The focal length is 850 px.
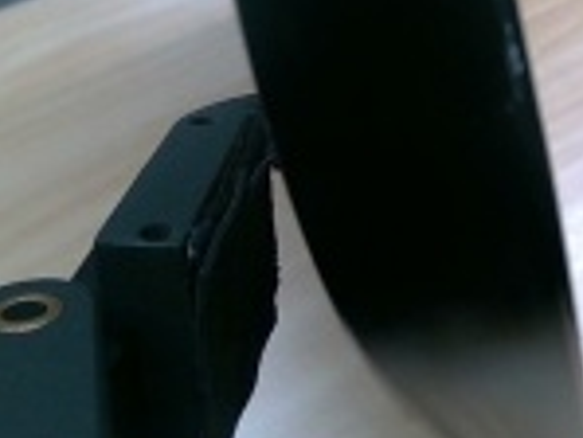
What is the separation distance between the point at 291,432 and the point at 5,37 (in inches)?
8.60

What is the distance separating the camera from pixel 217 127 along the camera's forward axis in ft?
0.322

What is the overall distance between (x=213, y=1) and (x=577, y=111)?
6.91 inches

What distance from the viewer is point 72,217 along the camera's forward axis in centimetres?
35.1

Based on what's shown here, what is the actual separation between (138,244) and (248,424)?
9.76 inches

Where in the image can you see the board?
(401, 72)

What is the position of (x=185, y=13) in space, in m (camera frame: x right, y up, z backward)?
(-0.048, 0.096, -0.396)

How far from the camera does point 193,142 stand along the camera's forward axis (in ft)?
0.310

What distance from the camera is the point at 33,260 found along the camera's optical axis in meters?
0.343

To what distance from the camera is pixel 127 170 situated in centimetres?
36.0

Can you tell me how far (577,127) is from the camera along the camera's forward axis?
363 mm

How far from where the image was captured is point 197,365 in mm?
78

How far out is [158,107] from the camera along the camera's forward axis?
0.372m

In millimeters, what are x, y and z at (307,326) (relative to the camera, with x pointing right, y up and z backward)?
(7, -40, -327)

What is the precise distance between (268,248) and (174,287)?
0.024 metres

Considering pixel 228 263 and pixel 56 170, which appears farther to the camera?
pixel 56 170
